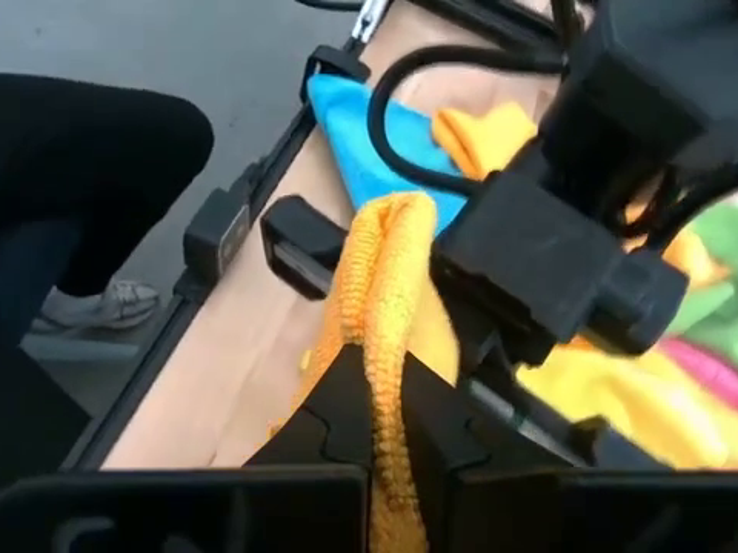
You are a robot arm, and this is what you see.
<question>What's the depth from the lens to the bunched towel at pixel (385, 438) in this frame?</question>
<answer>Approx. 84 mm</answer>
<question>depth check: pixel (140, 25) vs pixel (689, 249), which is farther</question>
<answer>Pixel (140, 25)</answer>
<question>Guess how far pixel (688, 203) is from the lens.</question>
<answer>Approx. 191 mm</answer>
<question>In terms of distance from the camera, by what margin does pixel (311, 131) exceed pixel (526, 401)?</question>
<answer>Approx. 269 mm</answer>
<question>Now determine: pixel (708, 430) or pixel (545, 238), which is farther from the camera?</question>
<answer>Pixel (708, 430)</answer>
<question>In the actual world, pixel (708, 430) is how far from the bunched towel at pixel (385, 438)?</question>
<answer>Approx. 317 mm</answer>
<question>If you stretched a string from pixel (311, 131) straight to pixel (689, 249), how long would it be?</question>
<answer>Approx. 363 mm</answer>
